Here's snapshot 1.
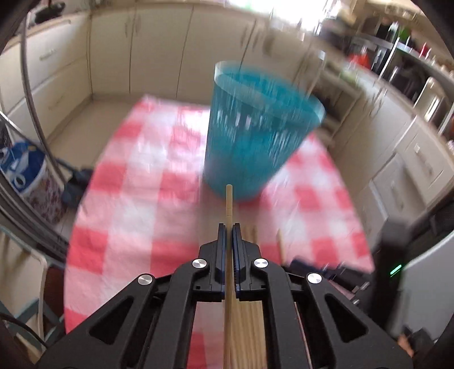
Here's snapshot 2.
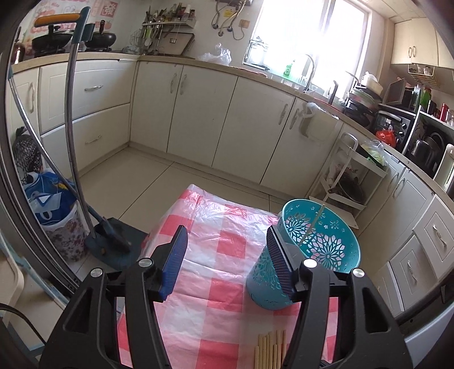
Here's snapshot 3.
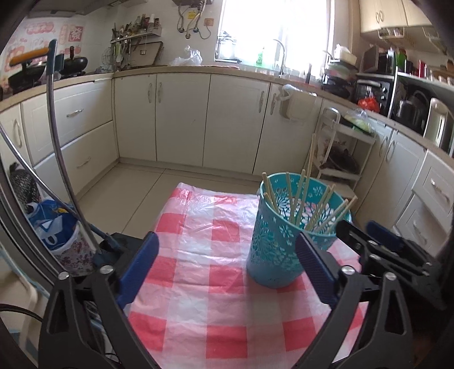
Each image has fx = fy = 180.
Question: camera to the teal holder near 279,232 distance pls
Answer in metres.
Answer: 0.183 meters

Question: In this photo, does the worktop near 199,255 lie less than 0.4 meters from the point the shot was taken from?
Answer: Yes

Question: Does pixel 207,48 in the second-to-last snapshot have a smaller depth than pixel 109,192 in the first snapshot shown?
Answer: No

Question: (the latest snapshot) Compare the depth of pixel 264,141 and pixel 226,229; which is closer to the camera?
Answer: Pixel 226,229

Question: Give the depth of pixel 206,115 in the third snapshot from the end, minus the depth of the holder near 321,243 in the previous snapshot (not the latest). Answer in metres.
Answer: 0.147 meters

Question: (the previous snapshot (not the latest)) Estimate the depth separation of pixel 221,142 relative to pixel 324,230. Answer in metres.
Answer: 0.916 meters

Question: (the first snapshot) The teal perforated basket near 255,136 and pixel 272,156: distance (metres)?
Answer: 0.035 meters

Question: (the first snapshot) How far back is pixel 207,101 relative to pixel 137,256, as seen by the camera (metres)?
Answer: 0.962 meters

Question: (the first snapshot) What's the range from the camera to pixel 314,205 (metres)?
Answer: 0.306 meters

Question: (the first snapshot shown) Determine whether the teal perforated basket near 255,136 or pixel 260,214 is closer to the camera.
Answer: The teal perforated basket near 255,136

